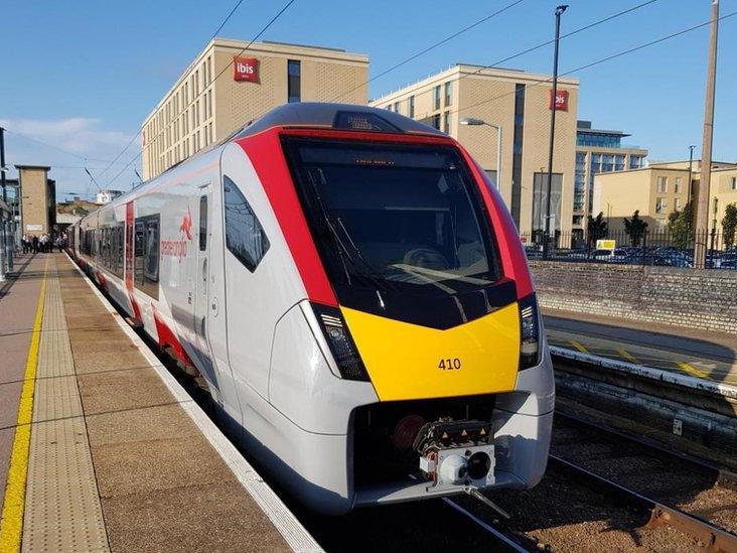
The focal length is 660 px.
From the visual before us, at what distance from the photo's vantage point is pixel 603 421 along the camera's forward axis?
31.2ft

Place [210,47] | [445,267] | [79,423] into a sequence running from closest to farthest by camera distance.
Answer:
[445,267], [79,423], [210,47]

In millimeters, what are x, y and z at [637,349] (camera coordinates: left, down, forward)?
(-5228, 1405, 12844)

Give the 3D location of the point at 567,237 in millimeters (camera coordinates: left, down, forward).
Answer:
(-15909, -3149, 52951)

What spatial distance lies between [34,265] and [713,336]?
3472cm

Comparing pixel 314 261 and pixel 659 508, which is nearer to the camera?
pixel 314 261

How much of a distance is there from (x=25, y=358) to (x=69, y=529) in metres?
6.51

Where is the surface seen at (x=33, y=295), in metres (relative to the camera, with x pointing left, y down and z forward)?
(9.88, 0.56, 19.58)

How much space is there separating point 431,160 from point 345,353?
209 centimetres

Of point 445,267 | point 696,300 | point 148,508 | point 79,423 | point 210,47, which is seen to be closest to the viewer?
point 148,508

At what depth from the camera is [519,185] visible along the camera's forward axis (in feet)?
215

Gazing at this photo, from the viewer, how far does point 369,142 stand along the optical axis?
5.45 m

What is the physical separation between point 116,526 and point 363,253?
240 cm

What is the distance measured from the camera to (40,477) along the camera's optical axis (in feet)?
15.7

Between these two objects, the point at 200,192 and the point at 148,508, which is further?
the point at 200,192

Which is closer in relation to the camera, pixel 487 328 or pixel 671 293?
pixel 487 328

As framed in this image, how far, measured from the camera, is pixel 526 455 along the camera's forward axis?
185 inches

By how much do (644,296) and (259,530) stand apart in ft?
50.6

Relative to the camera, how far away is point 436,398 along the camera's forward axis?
4518 millimetres

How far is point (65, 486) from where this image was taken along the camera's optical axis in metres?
4.59

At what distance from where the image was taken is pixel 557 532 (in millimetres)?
5730

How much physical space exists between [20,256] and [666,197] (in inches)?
2392

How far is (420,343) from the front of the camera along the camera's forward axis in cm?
435
